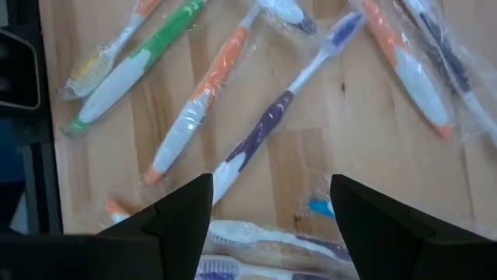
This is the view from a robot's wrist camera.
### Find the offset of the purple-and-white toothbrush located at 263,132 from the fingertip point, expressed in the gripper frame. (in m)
0.001 m to the left / 0.003 m up / 0.060 m forward

